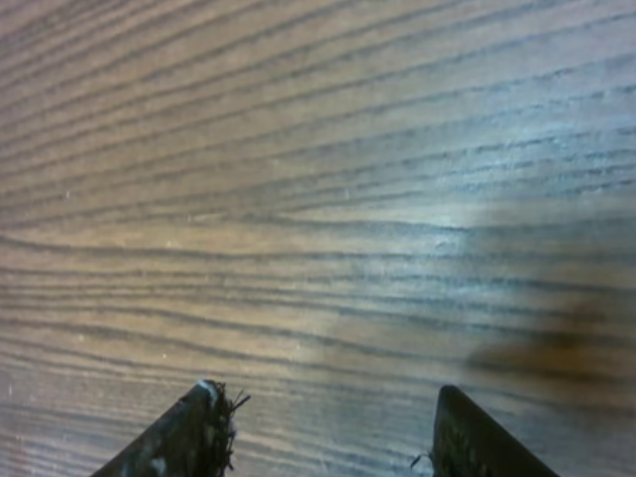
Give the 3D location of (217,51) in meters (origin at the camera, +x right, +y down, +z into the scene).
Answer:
(-0.034, -0.063, 0.156)

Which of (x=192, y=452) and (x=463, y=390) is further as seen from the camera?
(x=463, y=390)

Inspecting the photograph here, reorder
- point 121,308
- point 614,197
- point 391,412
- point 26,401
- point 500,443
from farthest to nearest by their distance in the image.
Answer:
1. point 26,401
2. point 121,308
3. point 391,412
4. point 614,197
5. point 500,443

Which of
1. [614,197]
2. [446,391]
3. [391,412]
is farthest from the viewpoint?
[391,412]

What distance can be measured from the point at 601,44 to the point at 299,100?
8.3 cm

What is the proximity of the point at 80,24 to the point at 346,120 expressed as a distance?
12.1 centimetres

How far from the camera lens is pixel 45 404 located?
18.8cm

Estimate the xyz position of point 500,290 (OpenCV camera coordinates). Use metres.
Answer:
(0.048, 0.014, 0.119)

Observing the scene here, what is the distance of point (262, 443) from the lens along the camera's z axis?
14.7 cm

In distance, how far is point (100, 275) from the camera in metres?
0.176

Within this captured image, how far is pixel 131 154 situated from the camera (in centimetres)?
17.0

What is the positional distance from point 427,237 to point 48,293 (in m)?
0.153

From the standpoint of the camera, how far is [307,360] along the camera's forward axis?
5.55 inches

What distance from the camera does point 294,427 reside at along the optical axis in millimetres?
143

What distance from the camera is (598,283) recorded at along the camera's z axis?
10.9cm

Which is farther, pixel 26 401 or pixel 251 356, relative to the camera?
pixel 26 401

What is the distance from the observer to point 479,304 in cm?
12.1

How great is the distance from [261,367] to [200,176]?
0.067m

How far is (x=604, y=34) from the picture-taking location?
10.9 centimetres

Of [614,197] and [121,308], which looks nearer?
[614,197]

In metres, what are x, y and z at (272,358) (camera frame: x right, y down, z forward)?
(-0.014, 0.038, 0.146)

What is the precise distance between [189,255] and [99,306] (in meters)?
0.047

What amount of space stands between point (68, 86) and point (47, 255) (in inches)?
2.68
